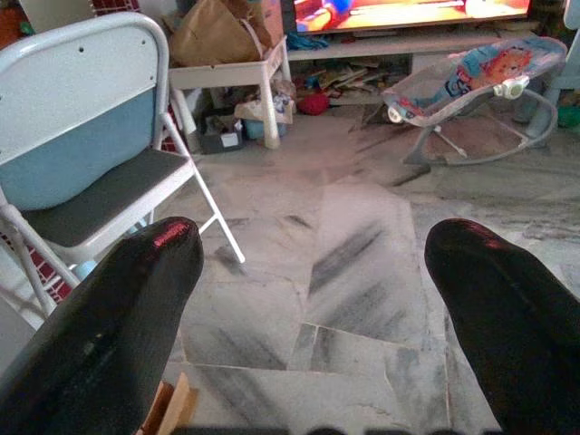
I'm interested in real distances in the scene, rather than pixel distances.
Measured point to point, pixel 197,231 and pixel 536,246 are 117.9 cm apart.
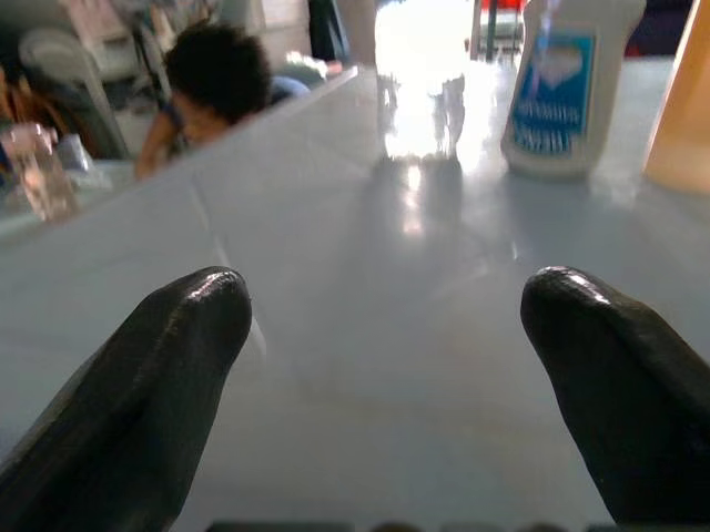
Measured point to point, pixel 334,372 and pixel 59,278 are 12.8 cm apart.
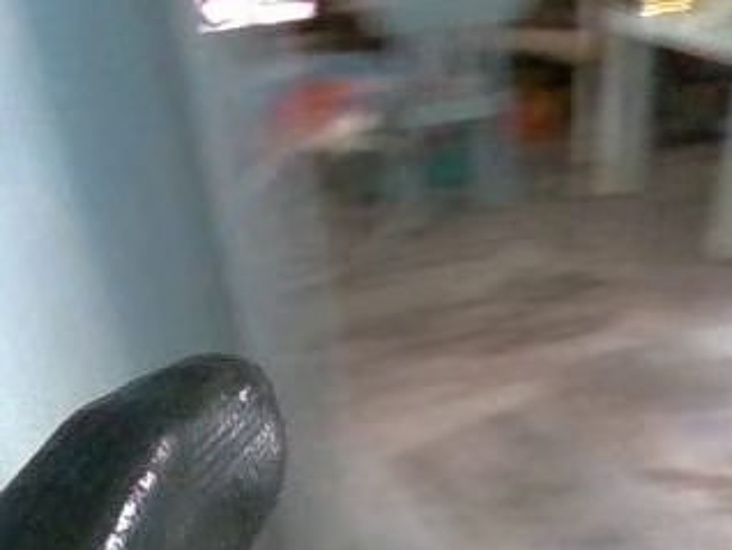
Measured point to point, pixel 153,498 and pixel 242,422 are 1.8 cm apart.
